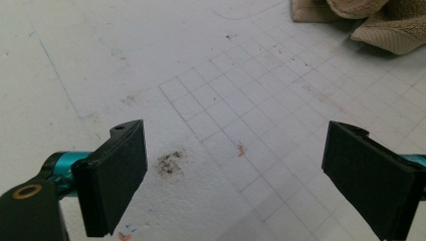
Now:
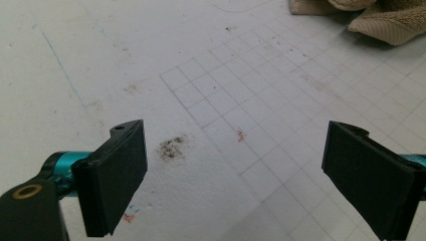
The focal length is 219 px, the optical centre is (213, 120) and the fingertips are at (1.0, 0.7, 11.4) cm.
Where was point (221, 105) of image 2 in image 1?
[221, 118]
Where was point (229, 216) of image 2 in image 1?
[229, 236]
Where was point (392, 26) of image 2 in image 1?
[396, 35]
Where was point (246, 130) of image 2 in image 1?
[247, 144]
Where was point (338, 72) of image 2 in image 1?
[341, 82]
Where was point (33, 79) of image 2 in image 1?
[29, 90]
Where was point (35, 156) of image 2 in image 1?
[29, 171]
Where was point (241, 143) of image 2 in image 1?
[242, 158]
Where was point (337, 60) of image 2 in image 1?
[339, 70]
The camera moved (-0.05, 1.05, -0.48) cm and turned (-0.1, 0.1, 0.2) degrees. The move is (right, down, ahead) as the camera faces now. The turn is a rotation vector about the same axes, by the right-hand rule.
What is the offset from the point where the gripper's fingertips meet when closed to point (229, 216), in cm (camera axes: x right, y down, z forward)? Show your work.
Same point in image 1: (229, 236)
Lens distortion: small
With the camera's turn undone = (229, 236) rotated by (0.1, -0.1, -0.2) degrees = (229, 235)
Shift in y = 235 - 216 = 19 px
Pixels from centre = 235 - 120 = 115 px
Depth = (focal length * move down - pixels from centre * move ahead) / shift = (219 * 1.05 - 115 * (-0.48)) / 19 = (229.95 - (-55.2)) / 19 = 285.15 / 19 = 15.0 cm
Right of the camera = (x - centre x) * depth / focal length = (229 - 213) * 15.0 / 219 = 1.1 cm
Down from the camera = (y - centre y) * depth / focal length = (216 - 120) * 15.0 / 219 = 6.6 cm
Offset = (right, down, depth) - fingertips = (1.1, 6.6, 15.0) - (1.0, 0.7, 11.4) = (0.1, 5.9, 3.6) cm
Between the fingers? no
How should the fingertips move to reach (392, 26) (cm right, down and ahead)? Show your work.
Same point in image 1: (396, 35)
Lens distortion: small
With the camera's turn undone = (396, 35) rotated by (0.1, -0.1, -0.2) degrees = (395, 34)
Shift in y = 34 - 26 = 8 px, too small to triangulate
Depth by eye: about 22.0 cm
Right of the camera: about 18.2 cm
Down from the camera: about -9.6 cm
Offset = (right, down, depth) - fingertips = (18.2, -9.6, 22.0) - (1.0, 0.7, 11.4) = (17.2, -10.3, 10.6) cm
Between the fingers? no
